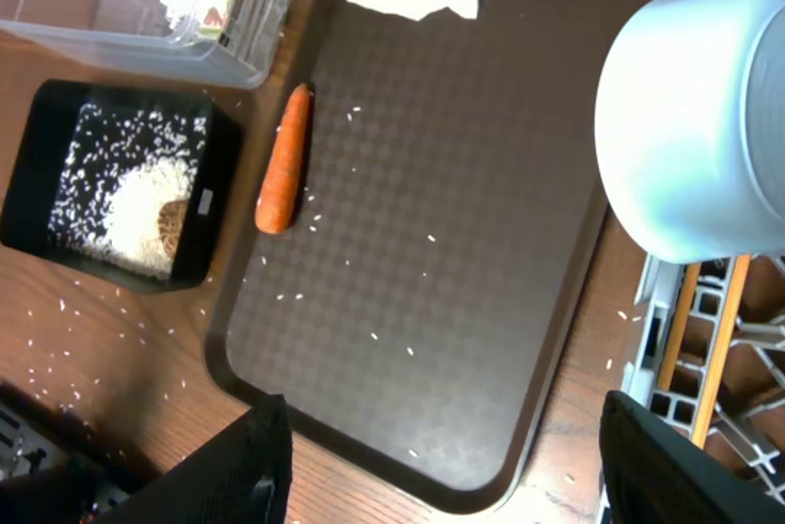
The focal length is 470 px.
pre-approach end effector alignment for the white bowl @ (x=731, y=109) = Right by 9.5 centimetres and up by 5.1 centimetres
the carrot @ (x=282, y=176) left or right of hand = Left
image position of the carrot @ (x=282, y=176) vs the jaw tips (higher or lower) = Higher
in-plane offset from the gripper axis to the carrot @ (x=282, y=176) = Left by 14.4 centimetres and down by 3.1 centimetres
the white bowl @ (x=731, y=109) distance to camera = 15.9 centimetres
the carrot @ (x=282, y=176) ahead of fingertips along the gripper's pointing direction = 31.9 centimetres
